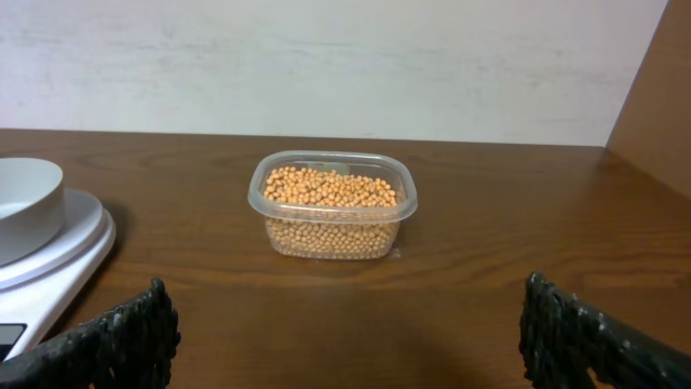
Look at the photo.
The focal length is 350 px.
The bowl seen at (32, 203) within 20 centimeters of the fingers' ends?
Nope.
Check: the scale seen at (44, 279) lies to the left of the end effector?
Yep.
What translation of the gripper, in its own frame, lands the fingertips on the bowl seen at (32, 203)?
Left 23.6 centimeters, down 4.6 centimeters and forward 16.2 centimeters.
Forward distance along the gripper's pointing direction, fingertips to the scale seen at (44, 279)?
Roughly 15.0 centimeters.
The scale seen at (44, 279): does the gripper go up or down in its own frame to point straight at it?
Down.
